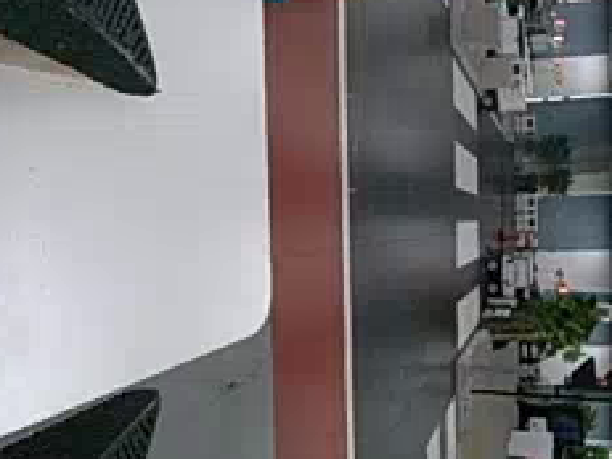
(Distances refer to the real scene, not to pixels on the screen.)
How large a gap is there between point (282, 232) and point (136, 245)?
6.728ft

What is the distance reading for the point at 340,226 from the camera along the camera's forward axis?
3119mm

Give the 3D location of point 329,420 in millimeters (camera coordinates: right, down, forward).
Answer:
(125, 966, 2905)

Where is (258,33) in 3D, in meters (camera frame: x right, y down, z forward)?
(-0.044, -0.186, 0.561)

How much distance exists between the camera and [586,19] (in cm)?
986.7

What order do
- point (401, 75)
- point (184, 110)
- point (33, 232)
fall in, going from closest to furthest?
point (33, 232) → point (184, 110) → point (401, 75)

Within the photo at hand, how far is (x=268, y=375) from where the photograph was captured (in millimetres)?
2301

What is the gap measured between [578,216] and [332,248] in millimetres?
9005

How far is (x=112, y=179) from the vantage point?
0.39 m

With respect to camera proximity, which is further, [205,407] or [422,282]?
[422,282]

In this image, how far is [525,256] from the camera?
9.07m

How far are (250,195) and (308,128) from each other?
7.348 ft

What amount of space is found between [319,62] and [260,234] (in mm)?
2453

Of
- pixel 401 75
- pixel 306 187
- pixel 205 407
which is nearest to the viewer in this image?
pixel 205 407

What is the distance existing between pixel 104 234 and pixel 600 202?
11.42m

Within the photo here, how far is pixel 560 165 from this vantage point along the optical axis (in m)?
10.47

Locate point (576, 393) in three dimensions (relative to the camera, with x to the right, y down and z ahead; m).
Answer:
(2.928, 1.791, 5.873)

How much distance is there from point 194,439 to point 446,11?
567.5 cm

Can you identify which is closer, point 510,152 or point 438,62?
point 438,62

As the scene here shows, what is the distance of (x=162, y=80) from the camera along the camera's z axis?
0.43 m

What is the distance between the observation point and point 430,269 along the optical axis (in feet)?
17.27

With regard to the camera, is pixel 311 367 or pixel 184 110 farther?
pixel 311 367

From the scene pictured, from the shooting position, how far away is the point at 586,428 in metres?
11.35
